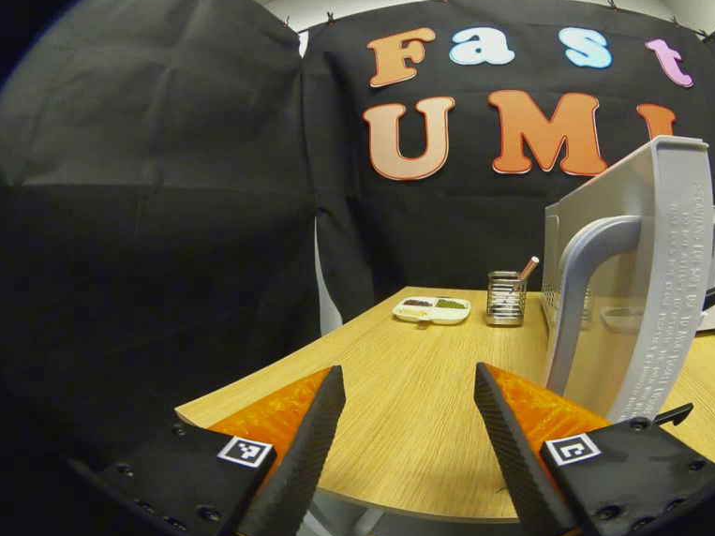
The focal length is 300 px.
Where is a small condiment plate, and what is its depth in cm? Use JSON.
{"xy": [409, 312], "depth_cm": 61.3}
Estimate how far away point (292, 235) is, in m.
0.944
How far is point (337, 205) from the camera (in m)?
1.079
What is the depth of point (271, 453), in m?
0.063
